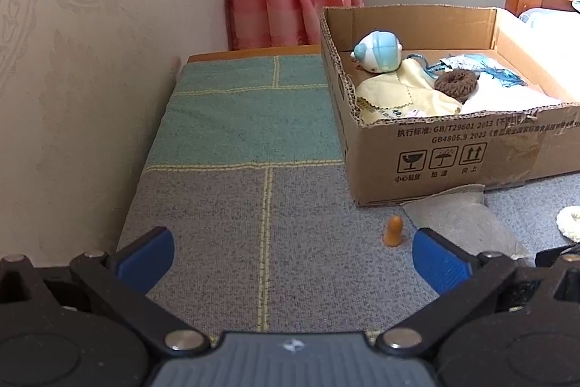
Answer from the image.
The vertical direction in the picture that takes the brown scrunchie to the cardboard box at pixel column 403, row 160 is down.
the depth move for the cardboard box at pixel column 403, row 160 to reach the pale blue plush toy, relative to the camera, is farther
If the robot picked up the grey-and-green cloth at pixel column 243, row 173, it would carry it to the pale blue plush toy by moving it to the right in the frame.
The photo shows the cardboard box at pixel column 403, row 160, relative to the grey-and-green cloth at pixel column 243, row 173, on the right.
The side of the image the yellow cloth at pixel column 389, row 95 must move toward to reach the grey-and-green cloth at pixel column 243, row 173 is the left.
